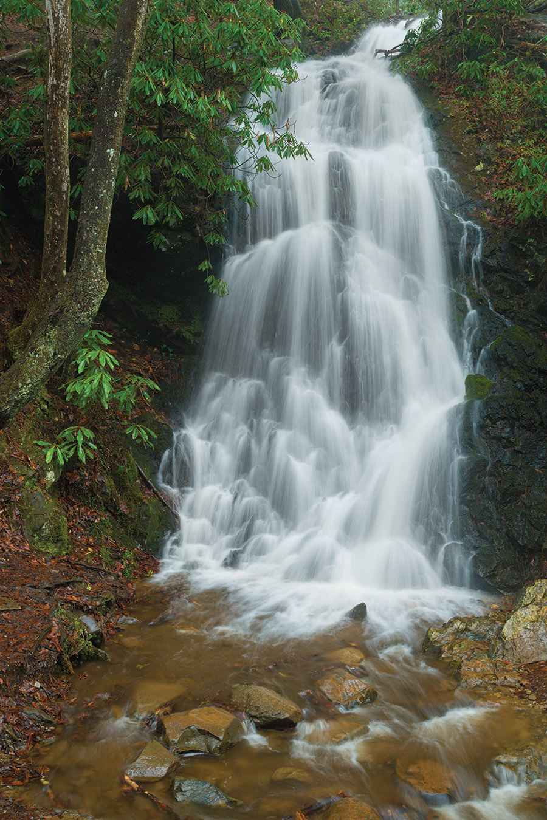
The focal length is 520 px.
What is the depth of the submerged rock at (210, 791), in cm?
307.9
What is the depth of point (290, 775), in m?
3.406
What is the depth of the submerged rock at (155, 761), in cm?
328.7
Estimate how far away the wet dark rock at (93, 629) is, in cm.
467.2
